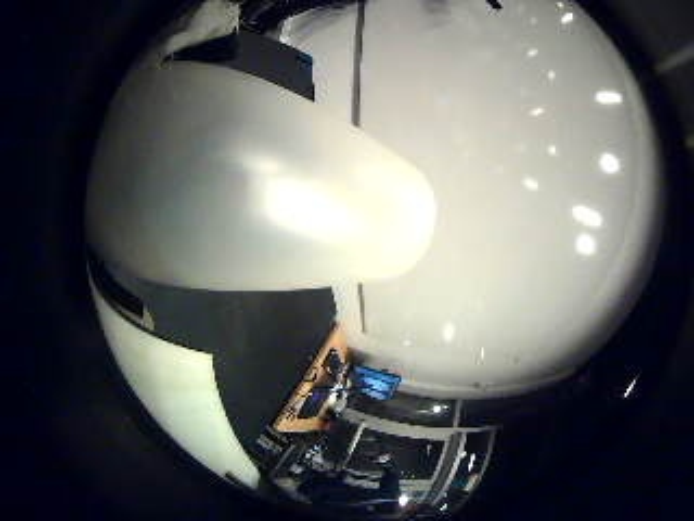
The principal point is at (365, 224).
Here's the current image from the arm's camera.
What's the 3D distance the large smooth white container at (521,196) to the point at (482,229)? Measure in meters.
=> 0.159 meters.
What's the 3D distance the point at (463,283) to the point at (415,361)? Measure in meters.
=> 0.749 meters.
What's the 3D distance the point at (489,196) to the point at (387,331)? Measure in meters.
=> 0.800 meters.
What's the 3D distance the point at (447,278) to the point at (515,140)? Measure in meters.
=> 0.508 meters.
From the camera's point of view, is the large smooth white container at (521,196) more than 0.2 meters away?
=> Yes.
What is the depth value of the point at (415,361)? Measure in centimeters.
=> 84.6 centimeters.
